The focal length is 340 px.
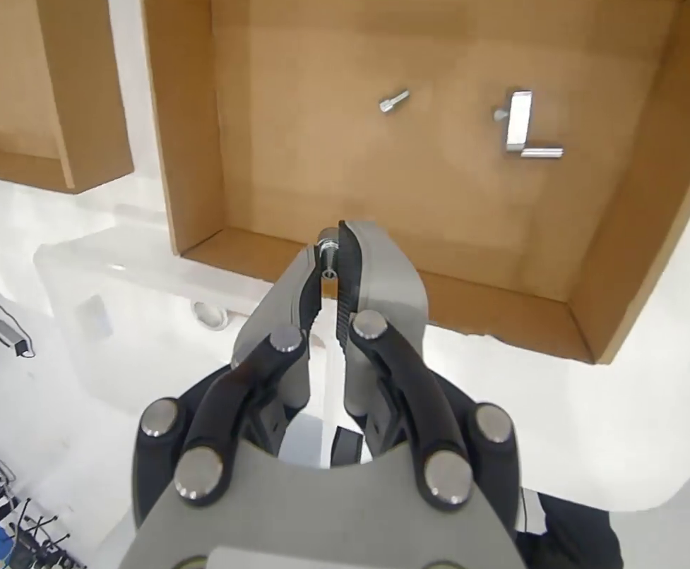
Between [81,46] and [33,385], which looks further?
[33,385]

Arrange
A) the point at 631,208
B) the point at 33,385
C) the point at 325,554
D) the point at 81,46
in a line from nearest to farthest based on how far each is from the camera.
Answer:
the point at 325,554
the point at 631,208
the point at 81,46
the point at 33,385

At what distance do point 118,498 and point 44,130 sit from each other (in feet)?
10.411

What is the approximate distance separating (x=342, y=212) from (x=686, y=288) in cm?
25.2

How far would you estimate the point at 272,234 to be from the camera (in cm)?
30.8

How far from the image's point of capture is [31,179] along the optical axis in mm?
297

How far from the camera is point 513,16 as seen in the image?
191mm

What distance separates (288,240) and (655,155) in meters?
0.255

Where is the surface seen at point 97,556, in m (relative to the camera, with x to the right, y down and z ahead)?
(-0.300, 0.336, 0.402)

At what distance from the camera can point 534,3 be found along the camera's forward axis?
0.186 m

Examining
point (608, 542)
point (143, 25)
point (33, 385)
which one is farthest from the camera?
point (33, 385)

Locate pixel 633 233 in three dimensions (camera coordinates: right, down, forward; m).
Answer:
(0.171, -0.030, 0.203)

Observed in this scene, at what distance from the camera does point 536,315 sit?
0.837ft

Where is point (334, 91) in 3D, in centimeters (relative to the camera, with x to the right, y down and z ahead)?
(-0.4, -14.4, 23.7)

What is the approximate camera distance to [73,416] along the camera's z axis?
2185mm

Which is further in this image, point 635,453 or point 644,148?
point 635,453

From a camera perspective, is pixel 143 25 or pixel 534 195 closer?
pixel 143 25

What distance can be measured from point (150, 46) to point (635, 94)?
30.2 cm

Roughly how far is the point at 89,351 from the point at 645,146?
1.708 feet

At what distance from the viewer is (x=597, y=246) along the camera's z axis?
0.241 meters

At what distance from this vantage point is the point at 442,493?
0.060 m

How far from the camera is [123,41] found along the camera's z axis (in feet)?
0.851
